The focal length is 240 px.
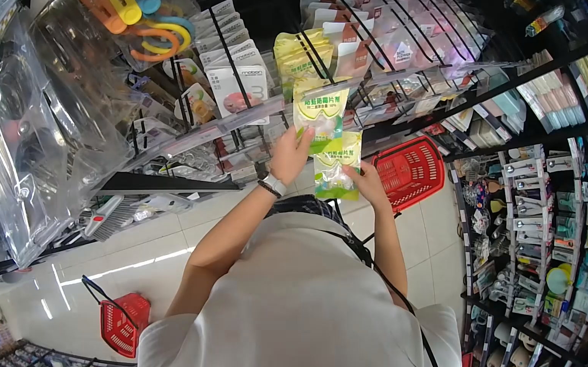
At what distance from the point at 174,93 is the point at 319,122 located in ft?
1.107

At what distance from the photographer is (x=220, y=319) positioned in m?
0.199

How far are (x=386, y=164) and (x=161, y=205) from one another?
1399 millimetres

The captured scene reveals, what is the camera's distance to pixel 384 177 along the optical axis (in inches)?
60.05

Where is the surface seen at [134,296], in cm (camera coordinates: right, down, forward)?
(-125.2, 90.0, 138.2)

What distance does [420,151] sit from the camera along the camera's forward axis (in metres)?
1.352

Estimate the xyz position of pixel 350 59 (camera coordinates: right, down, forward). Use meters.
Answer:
(0.117, -0.251, 0.419)

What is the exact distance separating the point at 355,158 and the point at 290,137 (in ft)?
0.591

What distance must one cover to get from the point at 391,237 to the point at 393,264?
0.058 m

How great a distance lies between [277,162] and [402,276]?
347 millimetres

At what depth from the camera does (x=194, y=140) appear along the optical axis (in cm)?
33.6

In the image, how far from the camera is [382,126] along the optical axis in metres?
1.365

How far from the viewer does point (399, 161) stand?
1568 millimetres

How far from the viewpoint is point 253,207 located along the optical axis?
40.4cm

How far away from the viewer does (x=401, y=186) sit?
151.9 cm

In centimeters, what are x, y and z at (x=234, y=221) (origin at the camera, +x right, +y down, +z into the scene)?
(-10.2, 6.4, 38.9)

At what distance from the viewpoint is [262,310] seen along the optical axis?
21.2 centimetres

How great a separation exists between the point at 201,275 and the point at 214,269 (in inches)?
0.96
